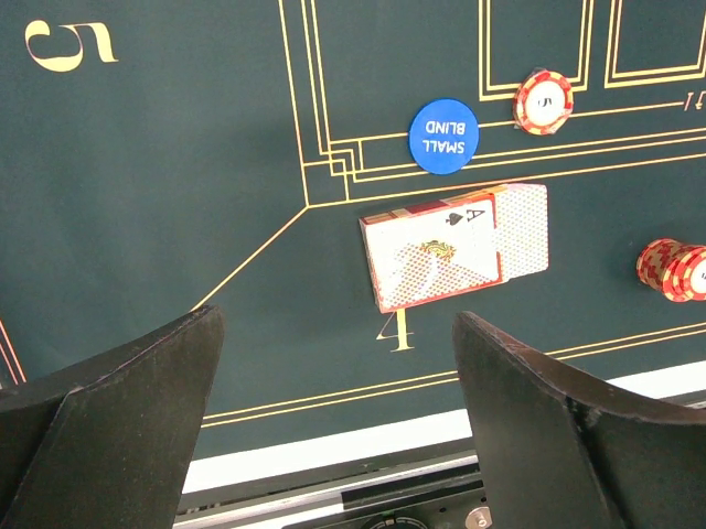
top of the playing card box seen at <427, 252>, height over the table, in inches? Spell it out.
One inch
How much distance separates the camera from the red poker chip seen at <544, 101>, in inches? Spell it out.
Eleven inches
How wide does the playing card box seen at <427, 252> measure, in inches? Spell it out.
Three inches
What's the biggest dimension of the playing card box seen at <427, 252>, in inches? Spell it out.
Five inches
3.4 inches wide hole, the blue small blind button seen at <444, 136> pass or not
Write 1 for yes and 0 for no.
1
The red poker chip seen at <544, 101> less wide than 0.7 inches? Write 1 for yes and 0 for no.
0
